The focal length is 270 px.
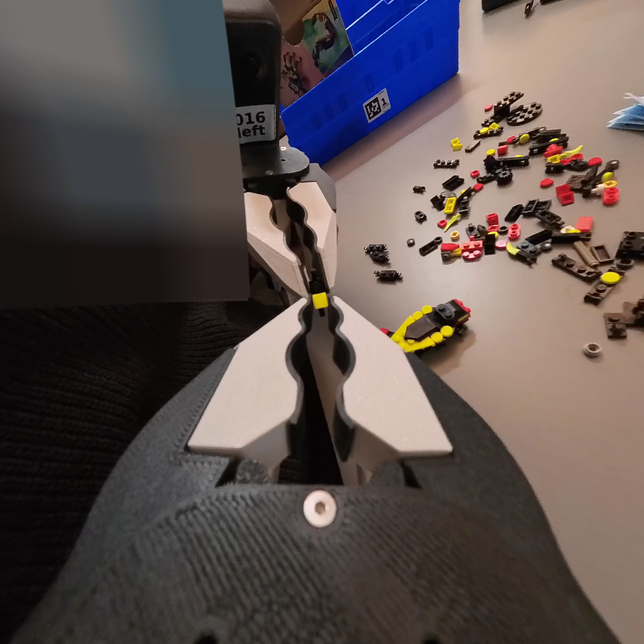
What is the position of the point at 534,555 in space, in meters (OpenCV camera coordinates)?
(0.037, 0.041, 0.047)

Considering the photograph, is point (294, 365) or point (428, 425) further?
point (294, 365)

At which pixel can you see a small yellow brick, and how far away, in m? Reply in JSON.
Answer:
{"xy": [320, 300], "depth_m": 0.147}

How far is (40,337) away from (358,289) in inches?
9.32

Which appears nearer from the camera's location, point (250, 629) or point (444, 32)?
point (250, 629)

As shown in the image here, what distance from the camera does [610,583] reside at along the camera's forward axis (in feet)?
0.385

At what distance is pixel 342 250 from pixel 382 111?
0.287 metres

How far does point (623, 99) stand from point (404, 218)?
0.692 feet

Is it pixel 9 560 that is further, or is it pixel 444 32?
pixel 444 32

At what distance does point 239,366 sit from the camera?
87mm

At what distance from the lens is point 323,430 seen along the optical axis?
22.3cm

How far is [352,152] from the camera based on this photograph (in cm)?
45.9

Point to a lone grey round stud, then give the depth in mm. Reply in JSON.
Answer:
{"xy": [592, 349], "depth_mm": 163}

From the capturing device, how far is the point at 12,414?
116 mm

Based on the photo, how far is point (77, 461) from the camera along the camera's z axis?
12.8cm

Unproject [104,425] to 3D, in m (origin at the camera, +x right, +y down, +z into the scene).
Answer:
(-0.114, 0.055, 0.142)

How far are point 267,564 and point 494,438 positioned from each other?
2.25 inches

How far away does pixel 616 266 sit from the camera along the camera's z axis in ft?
0.589

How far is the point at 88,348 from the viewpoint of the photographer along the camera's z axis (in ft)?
0.500

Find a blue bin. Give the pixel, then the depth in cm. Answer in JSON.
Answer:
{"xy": [376, 104], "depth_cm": 43.3}
